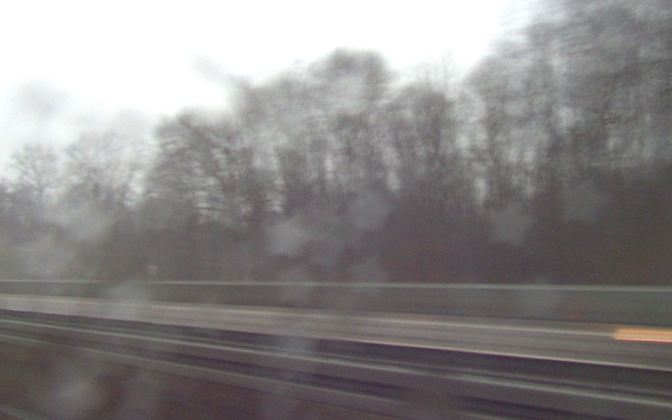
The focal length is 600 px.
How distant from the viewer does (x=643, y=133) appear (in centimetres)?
3683

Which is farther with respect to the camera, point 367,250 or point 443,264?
point 367,250

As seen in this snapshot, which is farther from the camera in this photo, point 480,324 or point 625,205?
point 625,205

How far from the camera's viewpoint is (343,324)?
4292mm

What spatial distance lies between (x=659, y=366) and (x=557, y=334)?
2.10 feet

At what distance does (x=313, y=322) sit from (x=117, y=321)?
404cm

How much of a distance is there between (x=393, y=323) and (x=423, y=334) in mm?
213

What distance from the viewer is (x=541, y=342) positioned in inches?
138

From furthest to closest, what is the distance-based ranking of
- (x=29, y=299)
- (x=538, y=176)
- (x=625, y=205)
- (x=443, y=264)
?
(x=538, y=176) > (x=625, y=205) > (x=29, y=299) > (x=443, y=264)

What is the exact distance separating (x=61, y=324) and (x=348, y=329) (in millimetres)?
5046

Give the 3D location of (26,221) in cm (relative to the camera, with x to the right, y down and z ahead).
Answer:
(-213, 8, 411)

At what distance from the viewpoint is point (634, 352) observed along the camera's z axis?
3241 millimetres

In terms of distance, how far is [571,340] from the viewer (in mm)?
3350

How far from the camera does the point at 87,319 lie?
26.4ft

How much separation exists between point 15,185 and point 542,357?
363 cm

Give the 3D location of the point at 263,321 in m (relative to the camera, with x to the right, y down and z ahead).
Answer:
(-0.58, 0.88, 4.81)

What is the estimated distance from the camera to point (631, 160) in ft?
124

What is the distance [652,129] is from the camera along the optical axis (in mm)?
36548

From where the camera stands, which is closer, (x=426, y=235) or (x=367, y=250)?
(x=426, y=235)

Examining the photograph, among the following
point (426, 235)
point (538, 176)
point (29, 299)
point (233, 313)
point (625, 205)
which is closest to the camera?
point (426, 235)

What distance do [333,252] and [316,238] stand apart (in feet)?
1.45

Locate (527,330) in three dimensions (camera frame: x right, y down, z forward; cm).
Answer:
(112, 68, 347)

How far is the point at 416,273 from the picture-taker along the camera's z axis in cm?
405
